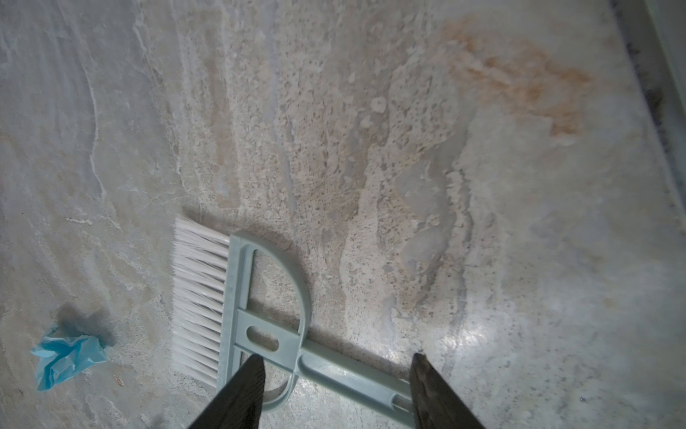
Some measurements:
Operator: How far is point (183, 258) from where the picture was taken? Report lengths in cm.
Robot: It's roughly 14.6 cm from the lens.
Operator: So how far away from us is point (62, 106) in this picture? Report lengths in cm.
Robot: Around 15.0 cm.
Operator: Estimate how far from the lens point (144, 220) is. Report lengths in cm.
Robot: It's about 15.1 cm away.
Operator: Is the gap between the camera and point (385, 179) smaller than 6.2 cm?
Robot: no
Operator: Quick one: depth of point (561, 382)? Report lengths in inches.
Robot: Estimated at 4.0 in.
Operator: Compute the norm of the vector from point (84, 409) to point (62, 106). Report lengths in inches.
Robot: Roughly 10.1 in.
